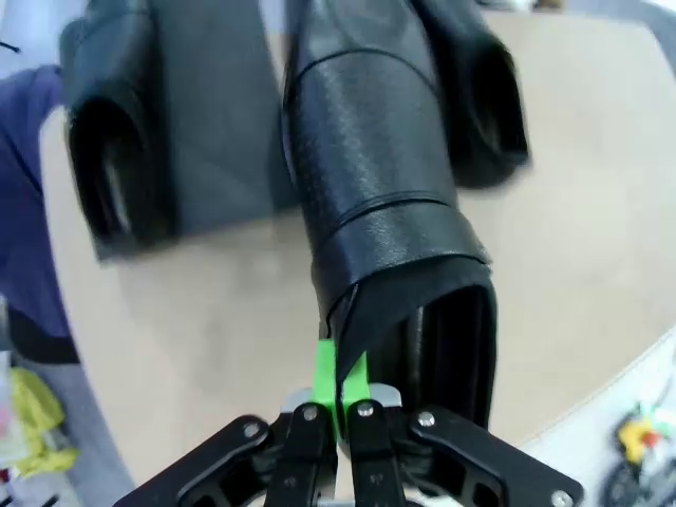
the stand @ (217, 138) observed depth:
32 cm
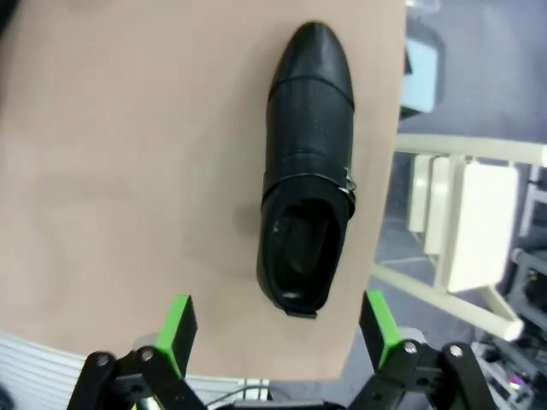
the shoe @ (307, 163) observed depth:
23 cm
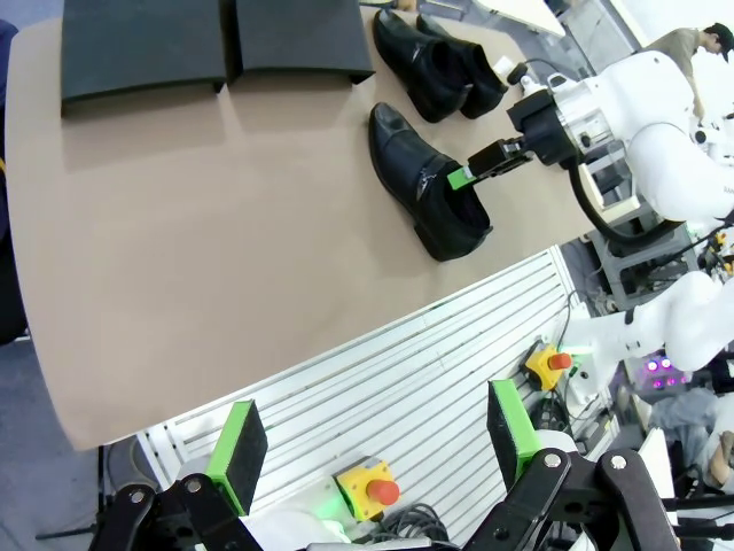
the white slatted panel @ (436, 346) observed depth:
77 cm
